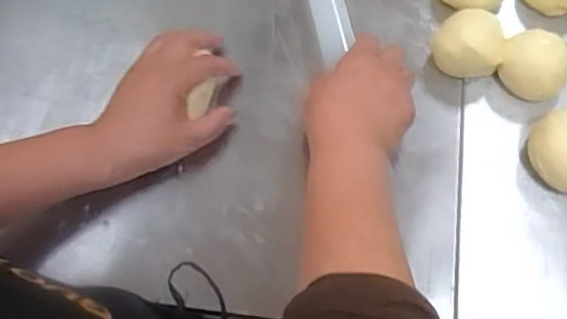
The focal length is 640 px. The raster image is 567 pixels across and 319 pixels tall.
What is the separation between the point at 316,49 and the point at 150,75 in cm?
15.5

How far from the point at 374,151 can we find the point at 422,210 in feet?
0.372

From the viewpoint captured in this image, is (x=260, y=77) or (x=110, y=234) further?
(x=260, y=77)

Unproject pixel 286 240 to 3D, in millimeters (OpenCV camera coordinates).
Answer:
(3, 65, 518)

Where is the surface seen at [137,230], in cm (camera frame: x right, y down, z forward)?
(-11.7, 5.7, 52.8)

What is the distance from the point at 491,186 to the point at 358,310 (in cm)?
24.9

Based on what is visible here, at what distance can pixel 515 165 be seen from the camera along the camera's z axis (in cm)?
53.9

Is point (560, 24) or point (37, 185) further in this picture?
point (560, 24)

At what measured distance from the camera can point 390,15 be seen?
0.608 meters

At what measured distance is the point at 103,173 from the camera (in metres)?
0.489

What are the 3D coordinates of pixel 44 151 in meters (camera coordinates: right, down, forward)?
(-0.174, -0.006, 0.482)

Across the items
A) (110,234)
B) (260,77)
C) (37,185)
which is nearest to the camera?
(37,185)

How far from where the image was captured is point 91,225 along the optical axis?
0.530 meters

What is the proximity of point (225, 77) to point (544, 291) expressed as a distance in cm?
32.0

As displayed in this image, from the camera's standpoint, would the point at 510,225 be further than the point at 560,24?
No

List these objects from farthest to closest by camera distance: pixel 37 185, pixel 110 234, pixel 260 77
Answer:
1. pixel 260 77
2. pixel 110 234
3. pixel 37 185

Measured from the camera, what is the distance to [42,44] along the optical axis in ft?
1.961

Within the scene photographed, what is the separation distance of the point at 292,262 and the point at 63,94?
0.832 ft

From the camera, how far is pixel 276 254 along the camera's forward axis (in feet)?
1.686

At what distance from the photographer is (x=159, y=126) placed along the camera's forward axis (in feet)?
1.658

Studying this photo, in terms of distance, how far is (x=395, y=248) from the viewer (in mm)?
417

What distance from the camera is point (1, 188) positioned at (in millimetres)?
468

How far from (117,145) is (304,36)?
0.669 feet
